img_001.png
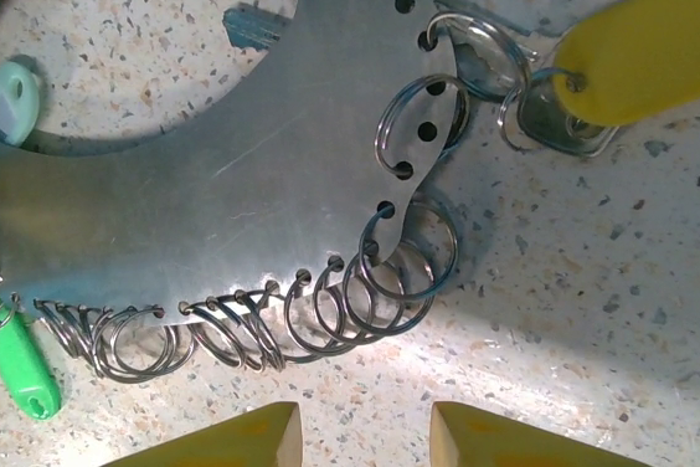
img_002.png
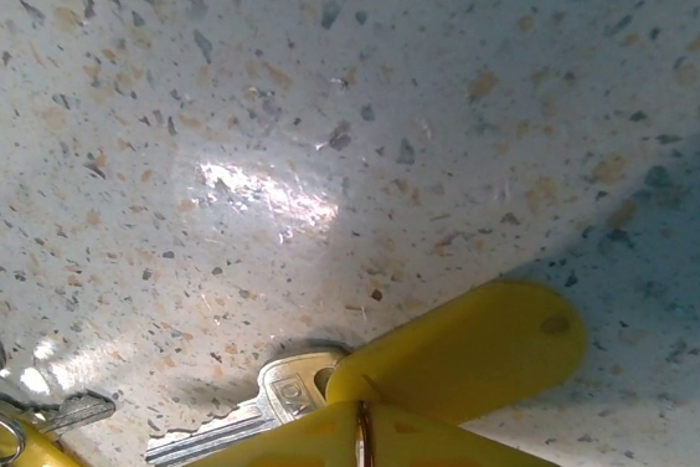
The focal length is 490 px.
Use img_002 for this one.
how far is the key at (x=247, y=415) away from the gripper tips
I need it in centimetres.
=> 3
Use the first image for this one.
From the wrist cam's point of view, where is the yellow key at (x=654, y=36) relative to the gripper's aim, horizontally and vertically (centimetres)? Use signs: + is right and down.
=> (5, -7)
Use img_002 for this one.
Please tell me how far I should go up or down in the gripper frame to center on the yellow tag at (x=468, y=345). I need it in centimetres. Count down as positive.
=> -2
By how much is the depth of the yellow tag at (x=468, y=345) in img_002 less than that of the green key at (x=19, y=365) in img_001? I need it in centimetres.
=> 9
